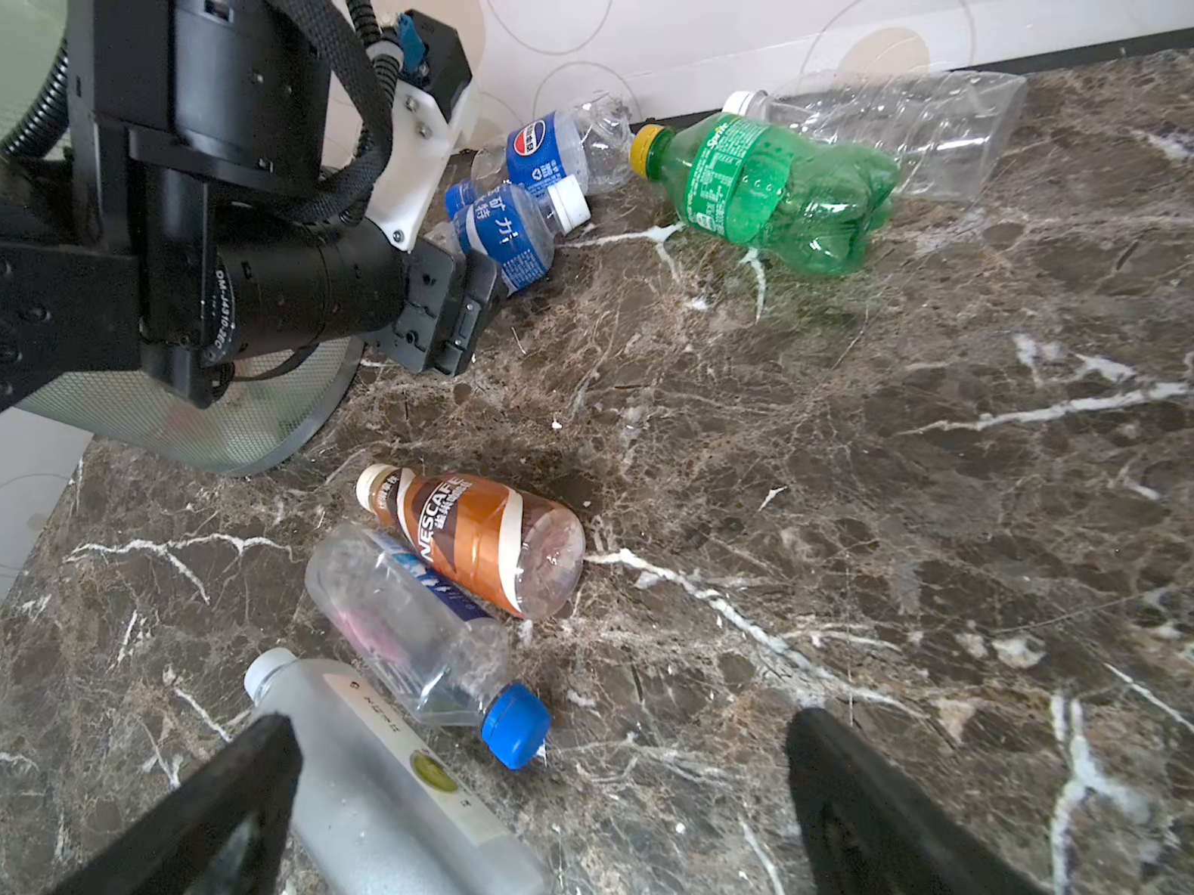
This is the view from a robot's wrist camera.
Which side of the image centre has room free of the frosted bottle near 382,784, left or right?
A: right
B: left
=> A
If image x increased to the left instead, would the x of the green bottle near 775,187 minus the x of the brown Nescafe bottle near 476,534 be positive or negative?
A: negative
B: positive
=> A
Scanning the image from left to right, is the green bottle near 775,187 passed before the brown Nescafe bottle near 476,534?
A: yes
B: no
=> B
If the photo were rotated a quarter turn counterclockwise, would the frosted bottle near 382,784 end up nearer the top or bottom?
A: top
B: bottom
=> B
